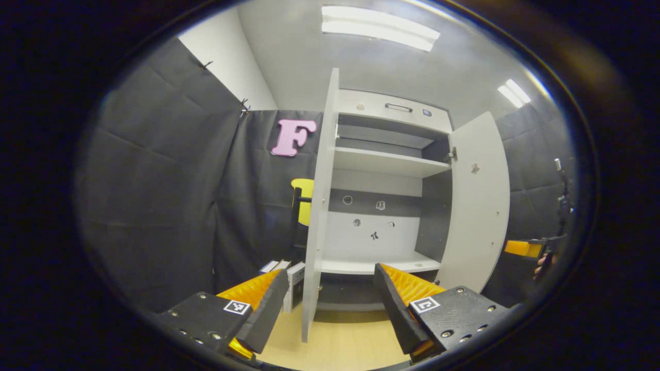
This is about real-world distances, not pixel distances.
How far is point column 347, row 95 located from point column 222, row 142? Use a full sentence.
Measured point to point, point column 347, row 95 and point column 222, row 142 are 0.707 m apart.
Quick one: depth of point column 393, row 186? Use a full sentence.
The depth at point column 393, row 186 is 0.477 m.
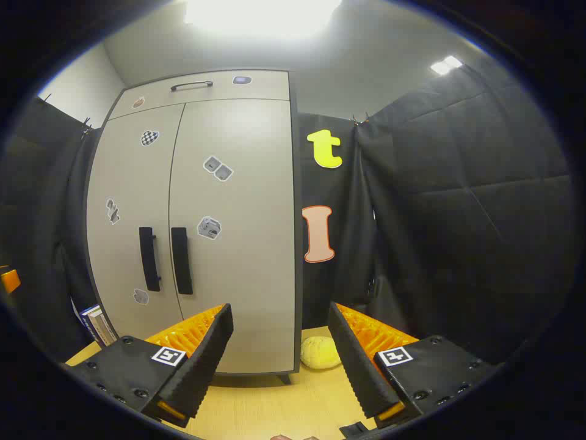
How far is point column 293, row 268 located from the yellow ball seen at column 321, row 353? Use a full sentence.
Measured point to point, point column 293, row 268 and the yellow ball seen at column 321, row 353 are 0.505 m apart.
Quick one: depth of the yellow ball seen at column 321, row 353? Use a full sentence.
The depth at the yellow ball seen at column 321, row 353 is 0.568 m.
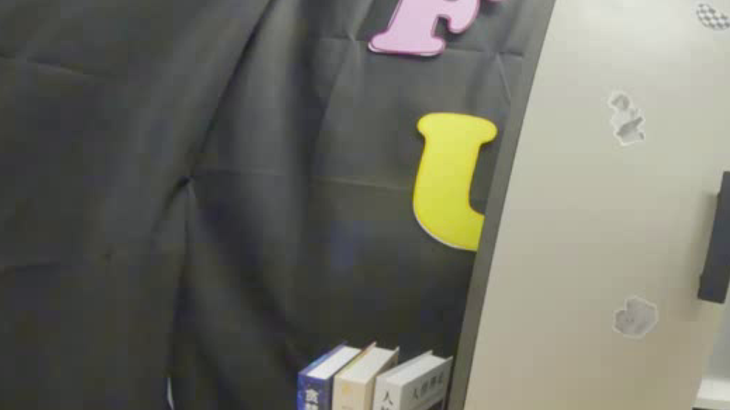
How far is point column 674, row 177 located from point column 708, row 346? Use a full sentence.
Measured point to point, point column 674, row 177 and point column 708, row 346 are 0.225 m apart.
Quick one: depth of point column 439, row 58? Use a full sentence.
The depth at point column 439, row 58 is 1.028 m.
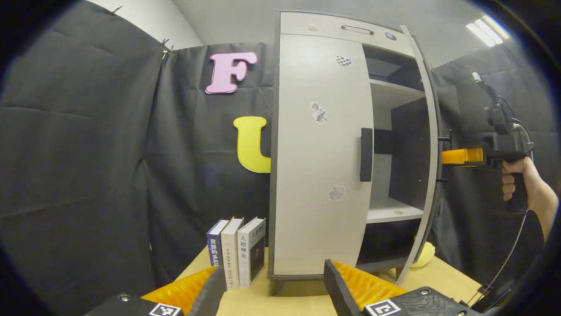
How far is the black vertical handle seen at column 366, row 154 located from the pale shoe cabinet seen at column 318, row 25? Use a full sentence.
Measured point to point, the black vertical handle seen at column 366, row 154 and the pale shoe cabinet seen at column 318, row 25 are 0.498 m apart.
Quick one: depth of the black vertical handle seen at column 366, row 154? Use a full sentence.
The depth at the black vertical handle seen at column 366, row 154 is 0.471 m.
